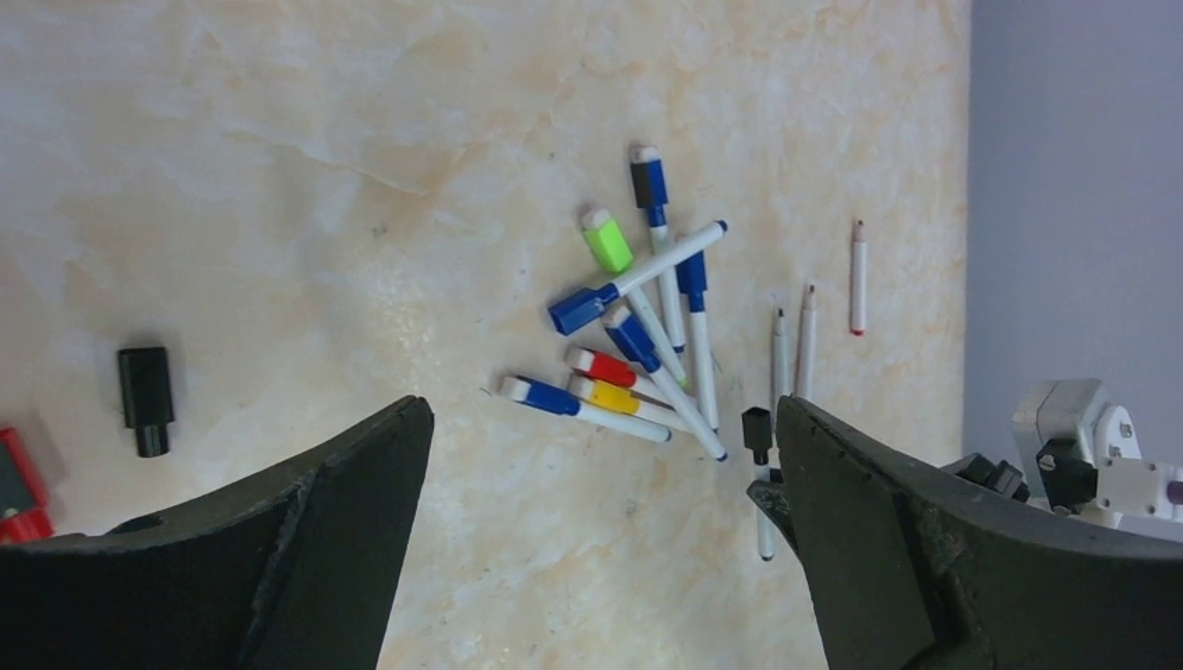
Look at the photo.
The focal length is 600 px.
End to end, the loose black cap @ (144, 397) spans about 0.035 metres.
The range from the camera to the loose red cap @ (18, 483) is 0.166 metres.
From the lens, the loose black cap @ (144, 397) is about 0.182 metres away.
